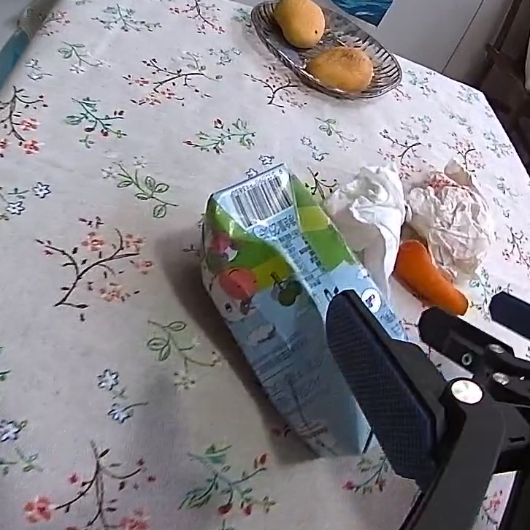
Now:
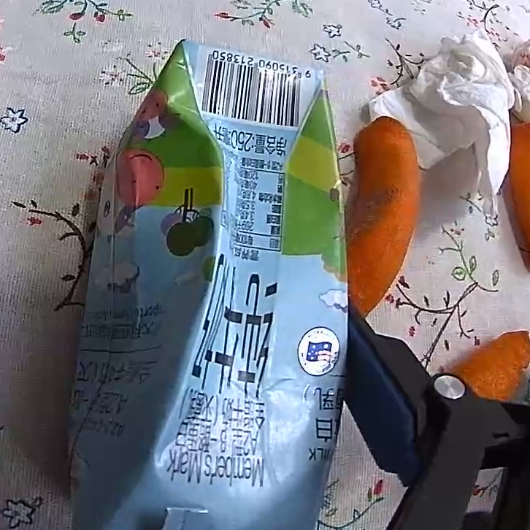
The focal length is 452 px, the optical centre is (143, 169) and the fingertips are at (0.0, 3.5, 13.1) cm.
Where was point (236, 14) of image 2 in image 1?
[197, 143]
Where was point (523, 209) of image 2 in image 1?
[417, 298]
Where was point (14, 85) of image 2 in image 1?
[44, 167]
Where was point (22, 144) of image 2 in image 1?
[45, 205]
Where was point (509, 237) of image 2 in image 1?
[402, 318]
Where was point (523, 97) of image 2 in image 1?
[414, 211]
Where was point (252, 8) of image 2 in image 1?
[210, 139]
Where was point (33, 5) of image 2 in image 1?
[60, 116]
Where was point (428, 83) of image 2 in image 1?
[342, 202]
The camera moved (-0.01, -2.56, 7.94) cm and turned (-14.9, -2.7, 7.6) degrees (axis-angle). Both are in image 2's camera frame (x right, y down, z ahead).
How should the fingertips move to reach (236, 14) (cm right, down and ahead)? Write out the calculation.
Match in image 1: (197, 143)
Lens distortion: too large to triangulate
Estimated depth ≈ 17.9 cm
Right of the camera ≈ 3.9 cm
Down from the camera ≈ -6.5 cm
Offset = (right, down, depth) - fingertips = (3.9, -6.5, 17.9) - (0.0, 3.5, 13.1) = (3.9, -10.0, 4.8) cm
Is that point where the fingertips would close? no
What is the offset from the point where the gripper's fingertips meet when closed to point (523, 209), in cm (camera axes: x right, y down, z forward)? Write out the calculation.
Match in image 1: (417, 298)
Lens distortion: too large to triangulate
Estimated depth ≈ 13.8 cm
Right of the camera ≈ 15.9 cm
Down from the camera ≈ 1.7 cm
Offset = (right, down, depth) - fingertips = (15.9, 1.7, 13.8) - (0.0, 3.5, 13.1) = (15.9, -1.8, 0.7) cm
Is that point where the fingertips would close? no
